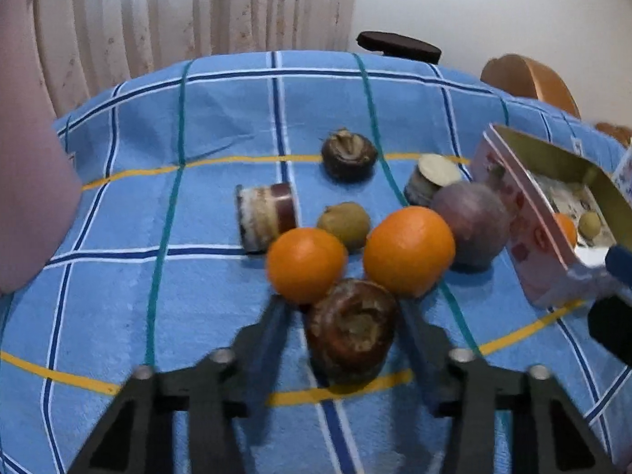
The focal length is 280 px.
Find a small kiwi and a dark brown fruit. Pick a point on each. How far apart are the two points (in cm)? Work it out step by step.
Small kiwi: pixel (345, 224), depth ≈ 14.2 cm
Dark brown fruit: pixel (352, 328), depth ≈ 10.1 cm
Difference in the image plane ≈ 4.1 cm
Depth difference = 14.2 - 10.1 = 4.1 cm
Straight-line distance = √(difference in the image plane² + depth difference²) = √(4.1² + 4.1²) = 5.8 cm
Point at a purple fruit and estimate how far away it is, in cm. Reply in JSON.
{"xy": [470, 224], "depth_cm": 13.2}
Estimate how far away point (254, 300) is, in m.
0.127
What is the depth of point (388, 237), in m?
0.117
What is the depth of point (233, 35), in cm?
87.9
